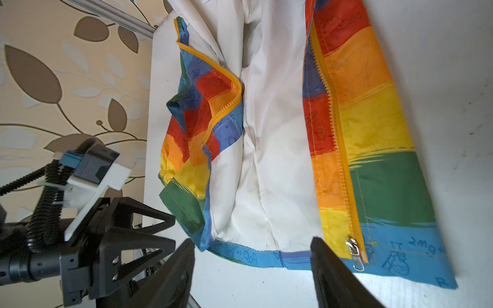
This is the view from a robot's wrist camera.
1. How far are the gripper fingertips from the zipper slider seen at (354, 253)?
[A] 13.6 cm [B] 26.5 cm
A
